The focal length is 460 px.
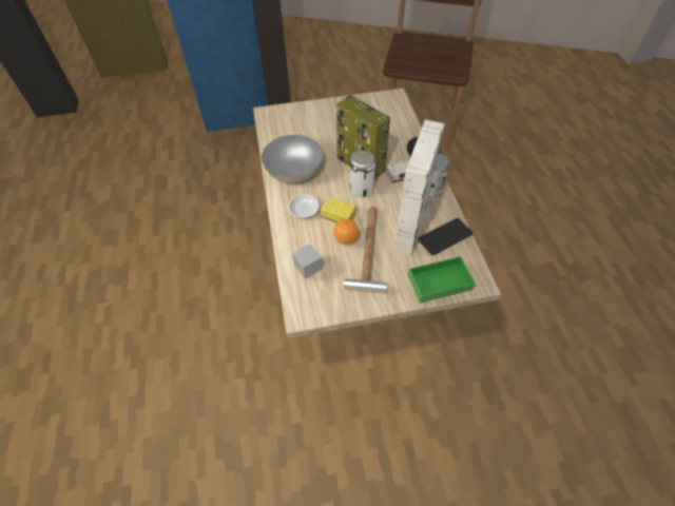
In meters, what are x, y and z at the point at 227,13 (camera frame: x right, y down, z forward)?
(-0.541, -1.177, 2.261)

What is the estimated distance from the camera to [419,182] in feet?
3.440

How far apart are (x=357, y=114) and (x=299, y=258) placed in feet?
1.469

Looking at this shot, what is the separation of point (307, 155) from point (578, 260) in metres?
1.490

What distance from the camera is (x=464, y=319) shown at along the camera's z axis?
2.034 metres

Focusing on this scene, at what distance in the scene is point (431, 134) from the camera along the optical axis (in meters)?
1.109

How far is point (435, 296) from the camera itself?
117.9 centimetres

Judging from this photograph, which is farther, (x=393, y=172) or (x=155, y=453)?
(x=155, y=453)

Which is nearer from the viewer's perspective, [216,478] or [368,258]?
[368,258]

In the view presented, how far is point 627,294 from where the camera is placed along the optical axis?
2.101 meters

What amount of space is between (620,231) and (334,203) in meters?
1.732

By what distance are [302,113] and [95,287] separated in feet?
4.283

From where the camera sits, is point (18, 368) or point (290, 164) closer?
point (290, 164)

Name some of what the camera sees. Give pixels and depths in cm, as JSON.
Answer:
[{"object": "phone", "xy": [445, 236], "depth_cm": 130.3}, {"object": "hammer", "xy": [367, 260], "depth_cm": 123.6}, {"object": "box", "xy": [362, 132], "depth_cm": 132.9}, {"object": "jar", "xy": [362, 173], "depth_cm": 131.6}]

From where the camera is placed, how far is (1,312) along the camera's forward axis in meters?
2.080

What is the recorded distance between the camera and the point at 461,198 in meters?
2.455

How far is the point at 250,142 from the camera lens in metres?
2.733

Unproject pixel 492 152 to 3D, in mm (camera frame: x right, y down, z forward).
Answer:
(893, -582, 2663)
